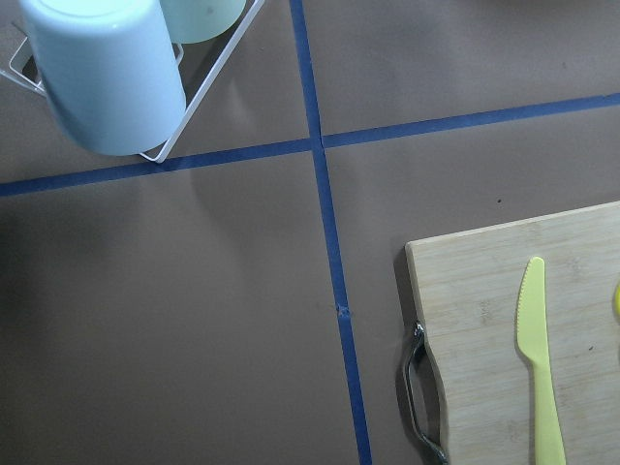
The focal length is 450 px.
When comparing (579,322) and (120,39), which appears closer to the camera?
(120,39)

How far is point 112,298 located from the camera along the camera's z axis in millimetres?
350

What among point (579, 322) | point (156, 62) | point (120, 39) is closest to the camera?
point (120, 39)

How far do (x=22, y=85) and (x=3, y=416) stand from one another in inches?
10.10

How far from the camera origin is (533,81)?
360 mm

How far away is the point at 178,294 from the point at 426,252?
195 millimetres

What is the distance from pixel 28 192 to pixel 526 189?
39.1 cm

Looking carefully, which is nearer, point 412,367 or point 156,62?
point 156,62

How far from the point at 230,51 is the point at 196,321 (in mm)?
212

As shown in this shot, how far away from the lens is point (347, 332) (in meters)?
0.356

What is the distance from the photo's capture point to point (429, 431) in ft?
1.176

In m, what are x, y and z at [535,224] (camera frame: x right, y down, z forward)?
(0.173, -0.008, 0.347)

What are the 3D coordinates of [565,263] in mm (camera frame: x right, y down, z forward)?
(197, 22, 348)

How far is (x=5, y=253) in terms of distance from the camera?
348mm

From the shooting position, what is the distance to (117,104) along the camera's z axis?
22.8 cm

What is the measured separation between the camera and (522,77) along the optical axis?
360 millimetres

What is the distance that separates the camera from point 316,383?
355mm

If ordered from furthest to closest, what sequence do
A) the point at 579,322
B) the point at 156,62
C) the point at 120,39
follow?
the point at 579,322 > the point at 156,62 > the point at 120,39

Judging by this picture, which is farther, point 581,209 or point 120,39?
point 581,209

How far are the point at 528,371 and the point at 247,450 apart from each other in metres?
0.227

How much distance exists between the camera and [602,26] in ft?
1.186

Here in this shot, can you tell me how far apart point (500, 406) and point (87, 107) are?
13.66 inches

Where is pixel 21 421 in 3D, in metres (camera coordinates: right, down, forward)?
(-0.224, 0.145, 0.348)
